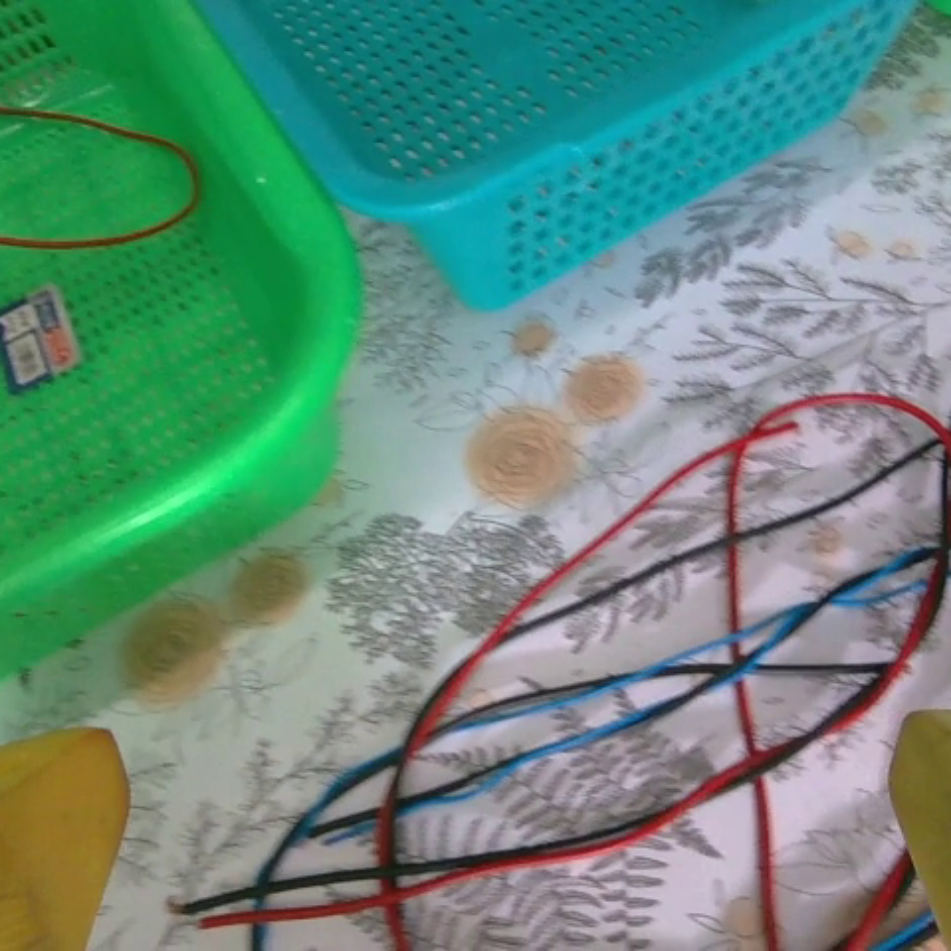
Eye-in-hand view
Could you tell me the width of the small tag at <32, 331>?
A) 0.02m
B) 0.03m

B

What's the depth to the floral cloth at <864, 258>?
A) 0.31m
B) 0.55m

A

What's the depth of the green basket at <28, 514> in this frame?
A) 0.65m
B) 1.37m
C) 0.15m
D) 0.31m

D

